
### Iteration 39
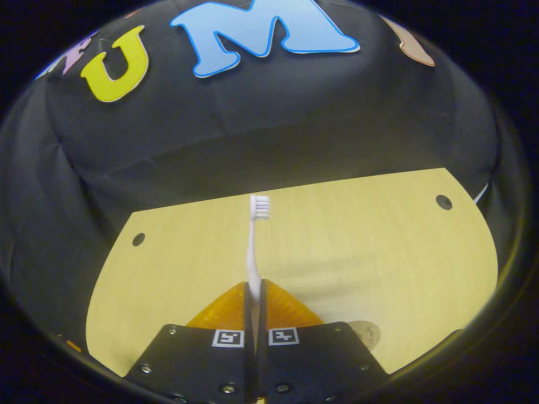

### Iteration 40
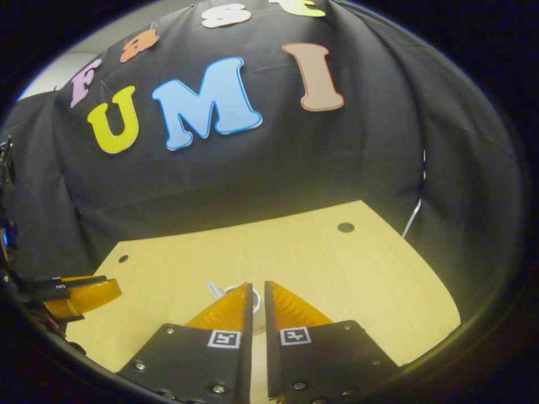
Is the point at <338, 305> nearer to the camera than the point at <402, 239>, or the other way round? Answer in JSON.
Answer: {"result": "point at <338, 305>"}
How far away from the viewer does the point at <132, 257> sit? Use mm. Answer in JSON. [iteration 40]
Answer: {"result_mm": 526}
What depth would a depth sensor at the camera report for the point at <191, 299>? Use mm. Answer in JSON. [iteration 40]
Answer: {"result_mm": 360}
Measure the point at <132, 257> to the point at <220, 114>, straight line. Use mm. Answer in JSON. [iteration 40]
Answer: {"result_mm": 643}
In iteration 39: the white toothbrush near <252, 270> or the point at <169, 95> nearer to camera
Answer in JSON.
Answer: {"result": "white toothbrush near <252, 270>"}
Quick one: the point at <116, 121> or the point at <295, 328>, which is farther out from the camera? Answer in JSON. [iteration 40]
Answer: {"result": "point at <116, 121>"}
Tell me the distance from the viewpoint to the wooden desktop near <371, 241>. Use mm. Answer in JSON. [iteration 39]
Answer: {"result_mm": 271}
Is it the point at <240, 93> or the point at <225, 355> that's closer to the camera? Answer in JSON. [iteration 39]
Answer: {"result": "point at <225, 355>"}
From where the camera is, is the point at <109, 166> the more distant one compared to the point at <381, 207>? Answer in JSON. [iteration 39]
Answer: {"result": true}
